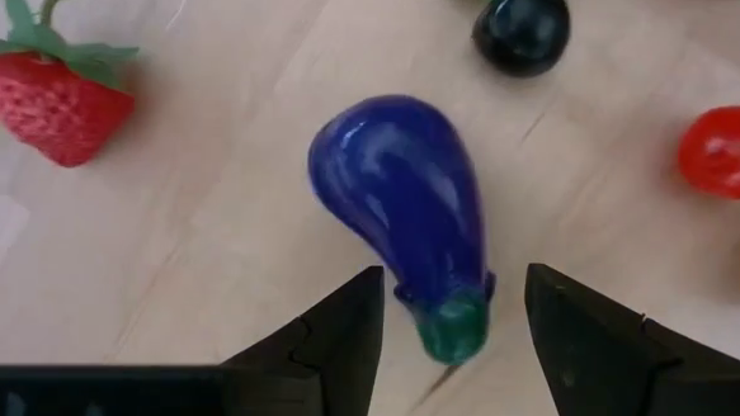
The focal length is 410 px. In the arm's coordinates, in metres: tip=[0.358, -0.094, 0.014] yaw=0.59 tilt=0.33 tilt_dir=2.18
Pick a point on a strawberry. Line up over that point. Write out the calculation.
Strawberry: at (55, 88)
Spot straight below the gripper: (445, 283)
Error right in the picture ≈ -0.099 m
Error up in the picture ≈ 0.052 m
Picture right, in the arm's axes = (cos(yaw), sin(yaw)) = (cos(0.59), sin(0.59)) = (0.831, 0.556)
Picture up, in the arm's axes = (-sin(yaw), cos(yaw)) = (-0.556, 0.831)
Move = error right × picture right + error up × picture up = -0.099 × (0.831, 0.556) + 0.052 × (-0.556, 0.831) = (-0.111, -0.012) m
Goal = tip + move = (0.358, -0.094) + (-0.111, -0.012) = (0.247, -0.106) m
Distance to move = √((-0.111)² + (-0.012)²) = 0.112 m
Lined up before the move (within 0.02 m)? 0.112 ≥ 0.02, so no
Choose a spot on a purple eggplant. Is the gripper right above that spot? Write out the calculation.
Purple eggplant: at (404, 197)
Spot straight below the gripper: (445, 283)
Error right in the picture ≈ -0.010 m
Error up in the picture ≈ 0.022 m
Picture right, in the arm's axes = (cos(yaw), sin(yaw)) = (cos(0.59), sin(0.59)) = (0.831, 0.556)
Picture up, in the arm's axes = (-sin(yaw), cos(yaw)) = (-0.556, 0.831)
Move = error right × picture right + error up × picture up = -0.010 × (0.831, 0.556) + 0.022 × (-0.556, 0.831) = (-0.021, 0.013) m
Goal = tip + move = (0.358, -0.094) + (-0.021, 0.013) = (0.337, -0.081) m
Distance to move = √((-0.021)² + 0.013²) = 0.025 m
Lined up (within 0.02 m)? 0.025 ≥ 0.02, so no
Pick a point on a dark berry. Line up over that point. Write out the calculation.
Dark berry: at (521, 26)
Spot straight below the gripper: (445, 283)
Error right in the picture ≈ 0.019 m
Error up in the picture ≈ 0.067 m
Picture right, in the arm's axes = (cos(yaw), sin(yaw)) = (cos(0.59), sin(0.59)) = (0.831, 0.556)
Picture up, in the arm's axes = (-sin(yaw), cos(yaw)) = (-0.556, 0.831)
Move = error right × picture right + error up × picture up = 0.019 × (0.831, 0.556) + 0.067 × (-0.556, 0.831) = (-0.021, 0.066) m
Goal = tip + move = (0.358, -0.094) + (-0.021, 0.066) = (0.337, -0.028) m
Distance to move = √((-0.021)² + 0.066²) = 0.069 m
Lined up before the move (within 0.02 m)? 0.069 ≥ 0.02, so no
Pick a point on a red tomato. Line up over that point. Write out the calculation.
Red tomato: at (731, 151)
Spot straight below the gripper: (445, 283)
Error right in the picture ≈ 0.072 m
Error up in the picture ≈ 0.035 m
Picture right, in the arm's axes = (cos(yaw), sin(yaw)) = (cos(0.59), sin(0.59)) = (0.831, 0.556)
Picture up, in the arm's axes = (-sin(yaw), cos(yaw)) = (-0.556, 0.831)
Move = error right × picture right + error up × picture up = 0.072 × (0.831, 0.556) + 0.035 × (-0.556, 0.831) = (0.040, 0.069) m
Goal = tip + move = (0.358, -0.094) + (0.040, 0.069) = (0.398, -0.025) m
Distance to move = √(0.040² + 0.069²) = 0.080 m
Lined up before the move (within 0.02 m)? 0.080 ≥ 0.02, so no
